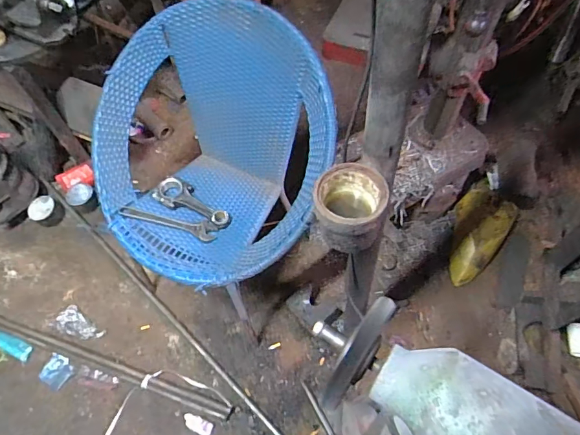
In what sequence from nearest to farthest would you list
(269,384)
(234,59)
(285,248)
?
1. (285,248)
2. (234,59)
3. (269,384)

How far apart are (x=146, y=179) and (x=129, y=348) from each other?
844mm

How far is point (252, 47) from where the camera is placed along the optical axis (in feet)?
3.83

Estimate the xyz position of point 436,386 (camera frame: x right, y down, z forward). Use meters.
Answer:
(0.149, 0.171, 0.430)

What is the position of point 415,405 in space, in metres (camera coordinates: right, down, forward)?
(0.128, 0.192, 0.432)

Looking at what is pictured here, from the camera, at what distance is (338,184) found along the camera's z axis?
2.320ft

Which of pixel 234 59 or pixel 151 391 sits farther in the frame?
pixel 151 391

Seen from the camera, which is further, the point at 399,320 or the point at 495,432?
the point at 399,320

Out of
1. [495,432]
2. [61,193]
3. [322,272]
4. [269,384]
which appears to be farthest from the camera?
[61,193]

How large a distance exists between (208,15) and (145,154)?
1054 millimetres

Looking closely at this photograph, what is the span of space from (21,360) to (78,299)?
11.09 inches

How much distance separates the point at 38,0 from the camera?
1354mm

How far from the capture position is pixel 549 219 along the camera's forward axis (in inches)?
66.78

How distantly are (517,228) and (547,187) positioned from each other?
1.618ft

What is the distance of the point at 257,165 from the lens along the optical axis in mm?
1340

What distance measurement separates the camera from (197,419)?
140.3 cm

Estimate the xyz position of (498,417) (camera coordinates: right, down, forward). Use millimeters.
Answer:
(201, 192, 408)

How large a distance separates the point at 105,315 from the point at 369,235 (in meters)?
1.35

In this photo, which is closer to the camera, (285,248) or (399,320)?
(285,248)

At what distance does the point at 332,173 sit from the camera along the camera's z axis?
2.211 feet

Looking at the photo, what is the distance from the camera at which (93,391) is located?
148.6 centimetres

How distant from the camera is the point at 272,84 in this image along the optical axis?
1.19 meters

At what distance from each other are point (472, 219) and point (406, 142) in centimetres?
39.6
